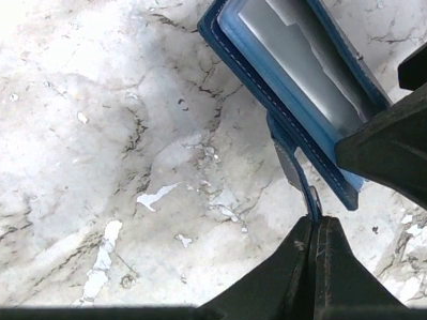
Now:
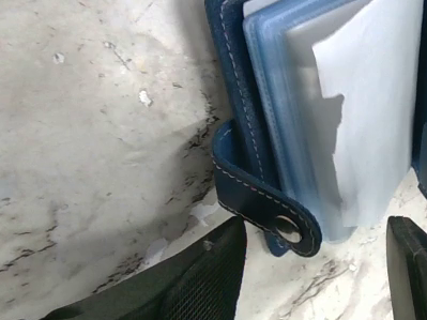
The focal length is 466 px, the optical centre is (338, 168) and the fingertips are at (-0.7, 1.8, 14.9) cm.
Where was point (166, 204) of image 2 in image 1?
[115, 194]
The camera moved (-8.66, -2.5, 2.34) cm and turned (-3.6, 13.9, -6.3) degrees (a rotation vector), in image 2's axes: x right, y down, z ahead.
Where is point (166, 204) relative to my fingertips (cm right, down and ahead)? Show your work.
In image 1: (115, 194)
Lens distortion: small
Without the rotation = (115, 194) rotated by (3.6, -13.9, 6.3) degrees = (-46, 131)
Disparity in x = -46 − 166 = -212 px
Pixels from centre = -46 − 338 = -384 px
Depth = (focal length × move right − pixels from centre × move ahead) / disparity = (466 × (-8.66) − (-384) × 2.34) / (-212) = (-4035.56 − (-898.56)) / (-212) = -3137 / (-212) = 14.8 cm
Right of the camera = (x − centre x) × depth / focal length = (166 − 338) × 14.8 / 466 = -5.5 cm
Down from the camera = (y − centre y) × depth / focal length = (204 − 168) × 14.8 / 466 = 1.1 cm
From the fingertips = (right, down, depth) − fingertips = (-5.5, 1.1, 14.8) − (-0.7, 1.8, 14.9) = (-4.8, -0.7, -0.1) cm
Between the fingers? maybe
